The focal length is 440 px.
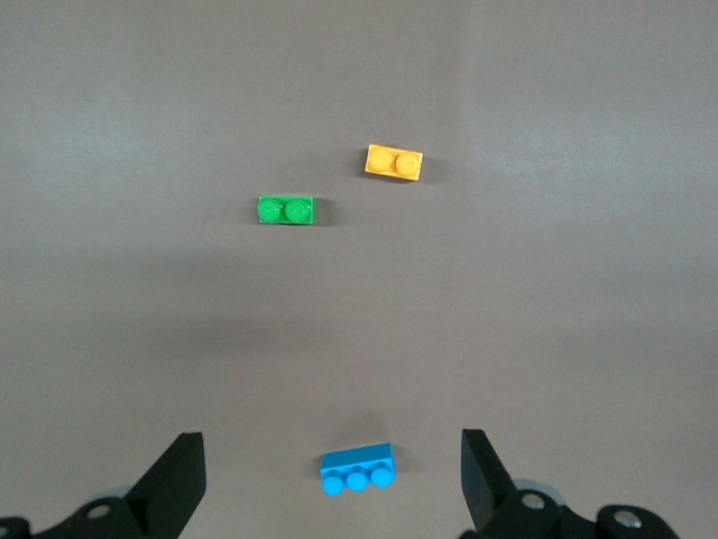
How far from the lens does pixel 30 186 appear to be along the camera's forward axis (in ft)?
1.787

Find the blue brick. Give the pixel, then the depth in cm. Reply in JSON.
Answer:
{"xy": [356, 468], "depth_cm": 55.6}

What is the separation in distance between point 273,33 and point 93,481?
64.4 cm

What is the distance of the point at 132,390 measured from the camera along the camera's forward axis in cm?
58.5

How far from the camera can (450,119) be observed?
522 mm

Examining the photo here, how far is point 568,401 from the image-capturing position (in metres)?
0.574

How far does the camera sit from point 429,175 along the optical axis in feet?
1.752

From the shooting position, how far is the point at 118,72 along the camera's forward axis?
52.1 cm

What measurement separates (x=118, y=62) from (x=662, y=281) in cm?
72.5

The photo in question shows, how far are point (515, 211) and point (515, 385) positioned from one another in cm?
22.7

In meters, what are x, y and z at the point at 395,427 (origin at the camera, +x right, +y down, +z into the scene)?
(0.044, 0.206, 0.585)

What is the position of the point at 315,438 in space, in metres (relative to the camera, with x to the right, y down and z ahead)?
(-0.064, 0.223, 0.590)

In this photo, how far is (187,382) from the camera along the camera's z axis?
58.2 centimetres

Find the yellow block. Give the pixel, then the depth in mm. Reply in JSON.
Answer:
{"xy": [393, 163], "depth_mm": 498}

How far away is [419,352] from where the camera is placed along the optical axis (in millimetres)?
568

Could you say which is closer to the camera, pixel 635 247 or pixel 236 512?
pixel 635 247

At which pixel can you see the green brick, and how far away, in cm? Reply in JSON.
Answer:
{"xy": [285, 211], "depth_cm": 49.5}

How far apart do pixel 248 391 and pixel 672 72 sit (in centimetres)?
65.4
